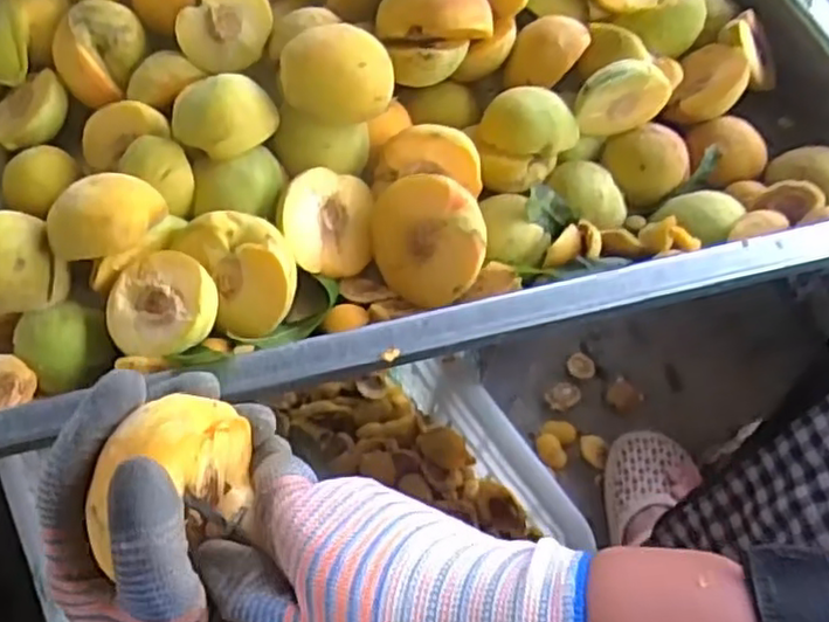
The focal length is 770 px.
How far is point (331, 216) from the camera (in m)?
0.47
